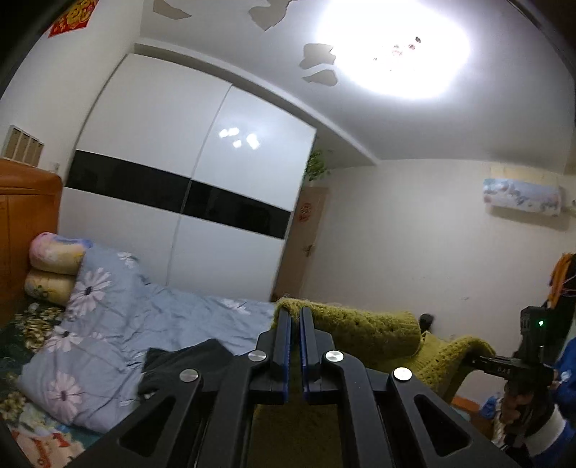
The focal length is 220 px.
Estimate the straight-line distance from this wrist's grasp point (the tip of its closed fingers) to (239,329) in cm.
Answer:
114.9

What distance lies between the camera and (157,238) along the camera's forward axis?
146.3 centimetres

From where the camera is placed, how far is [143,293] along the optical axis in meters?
0.97

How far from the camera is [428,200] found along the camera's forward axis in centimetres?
210.2

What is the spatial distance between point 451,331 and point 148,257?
276.9 cm

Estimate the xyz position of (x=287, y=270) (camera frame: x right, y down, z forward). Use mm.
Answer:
(-67, 293, 3589)

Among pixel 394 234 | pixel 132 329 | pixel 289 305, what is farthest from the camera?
pixel 394 234

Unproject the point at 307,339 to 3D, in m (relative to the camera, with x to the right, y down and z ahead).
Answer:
(0.007, 0.038, 0.092)

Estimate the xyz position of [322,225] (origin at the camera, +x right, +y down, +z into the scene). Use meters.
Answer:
(0.451, -0.395, 3.250)

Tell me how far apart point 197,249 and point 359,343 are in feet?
5.75

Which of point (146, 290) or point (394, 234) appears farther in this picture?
point (394, 234)

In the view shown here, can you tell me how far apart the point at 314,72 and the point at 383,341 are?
6.628 feet

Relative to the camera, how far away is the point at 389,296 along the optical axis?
2.28 m

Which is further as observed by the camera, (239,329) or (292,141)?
(292,141)

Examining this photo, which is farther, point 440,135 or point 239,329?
point 440,135

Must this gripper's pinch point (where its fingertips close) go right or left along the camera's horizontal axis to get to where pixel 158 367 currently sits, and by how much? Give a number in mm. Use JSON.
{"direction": "left", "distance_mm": 432}

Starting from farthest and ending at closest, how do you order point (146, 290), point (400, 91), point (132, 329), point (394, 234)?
point (394, 234), point (400, 91), point (146, 290), point (132, 329)

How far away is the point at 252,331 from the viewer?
1.18 m

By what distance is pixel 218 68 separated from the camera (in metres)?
1.30

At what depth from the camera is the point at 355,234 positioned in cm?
279.9

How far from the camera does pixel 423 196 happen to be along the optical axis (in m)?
2.16

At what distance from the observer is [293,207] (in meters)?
2.14

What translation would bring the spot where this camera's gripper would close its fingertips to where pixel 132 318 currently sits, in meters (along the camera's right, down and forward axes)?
(-0.693, 0.253, 0.617)

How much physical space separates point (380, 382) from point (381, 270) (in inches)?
101.09

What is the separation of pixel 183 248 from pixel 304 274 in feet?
6.73

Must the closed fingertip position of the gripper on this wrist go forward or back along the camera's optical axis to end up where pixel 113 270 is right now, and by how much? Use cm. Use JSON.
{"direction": "forward", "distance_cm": 61.5}

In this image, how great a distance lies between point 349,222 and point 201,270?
6.567 ft
